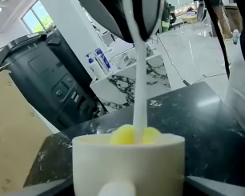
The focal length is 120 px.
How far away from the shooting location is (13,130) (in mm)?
265

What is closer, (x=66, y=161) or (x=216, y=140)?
(x=216, y=140)

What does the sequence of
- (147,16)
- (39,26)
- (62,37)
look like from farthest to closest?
(39,26)
(62,37)
(147,16)

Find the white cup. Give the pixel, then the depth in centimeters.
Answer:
(146, 165), 4.7 centimeters

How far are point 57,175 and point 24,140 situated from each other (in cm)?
18.1

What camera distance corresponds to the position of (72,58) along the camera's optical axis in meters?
1.211

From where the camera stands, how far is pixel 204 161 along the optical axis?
0.368ft

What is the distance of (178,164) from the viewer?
0.055 meters

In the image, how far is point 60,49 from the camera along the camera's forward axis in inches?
46.24

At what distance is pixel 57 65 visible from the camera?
3.186ft

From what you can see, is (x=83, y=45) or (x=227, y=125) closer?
(x=227, y=125)

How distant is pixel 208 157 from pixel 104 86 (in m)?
0.672

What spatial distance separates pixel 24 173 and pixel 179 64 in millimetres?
2081

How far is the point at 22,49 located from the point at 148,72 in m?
0.840

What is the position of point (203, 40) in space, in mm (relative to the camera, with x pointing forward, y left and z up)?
(2182, -1658, 1254)

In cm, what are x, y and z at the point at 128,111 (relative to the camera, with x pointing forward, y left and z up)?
(26.0, -1.3, -2.9)

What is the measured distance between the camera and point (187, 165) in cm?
11.9

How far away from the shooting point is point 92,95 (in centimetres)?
127.2
